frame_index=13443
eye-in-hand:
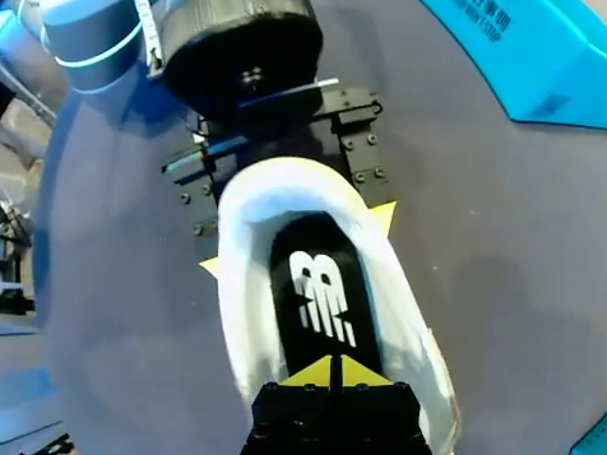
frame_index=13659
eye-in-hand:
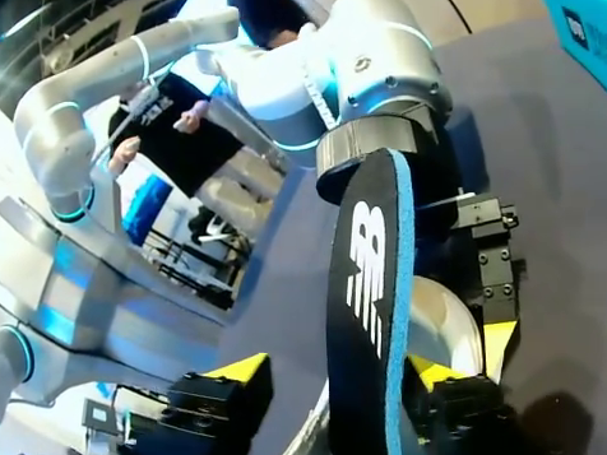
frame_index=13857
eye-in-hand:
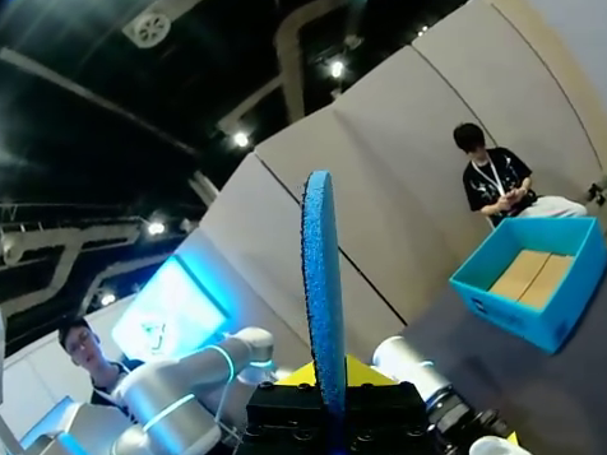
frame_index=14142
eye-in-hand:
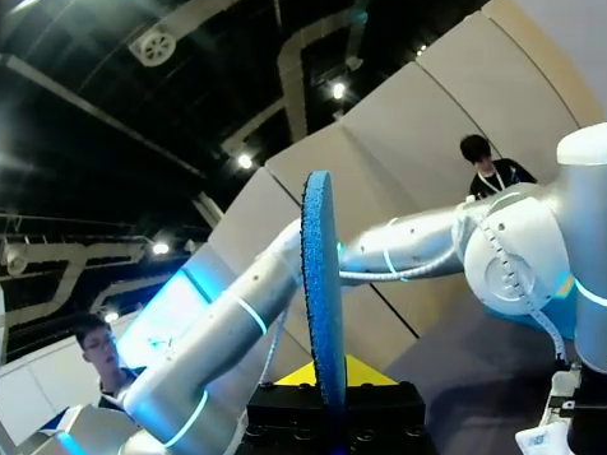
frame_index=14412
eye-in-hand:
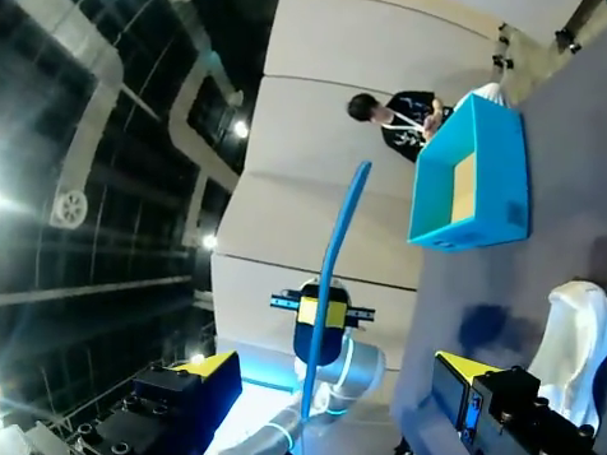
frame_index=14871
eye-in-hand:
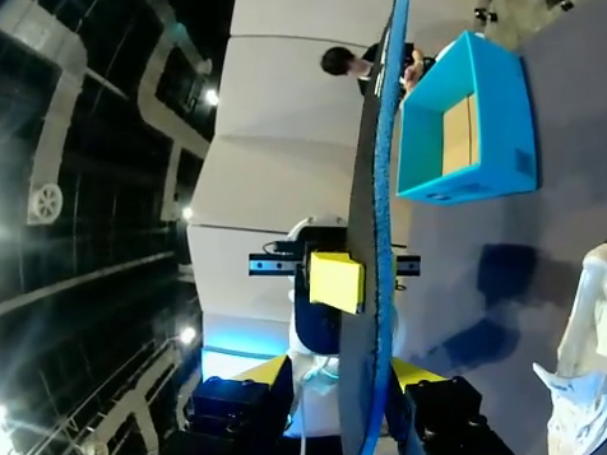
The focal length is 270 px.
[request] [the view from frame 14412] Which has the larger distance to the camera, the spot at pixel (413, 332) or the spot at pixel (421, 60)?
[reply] the spot at pixel (421, 60)
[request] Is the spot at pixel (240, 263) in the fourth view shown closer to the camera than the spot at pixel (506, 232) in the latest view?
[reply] no
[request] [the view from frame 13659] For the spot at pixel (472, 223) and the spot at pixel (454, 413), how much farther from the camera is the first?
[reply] 7.7 centimeters
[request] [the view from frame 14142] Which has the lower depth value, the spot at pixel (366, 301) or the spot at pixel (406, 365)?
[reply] the spot at pixel (406, 365)
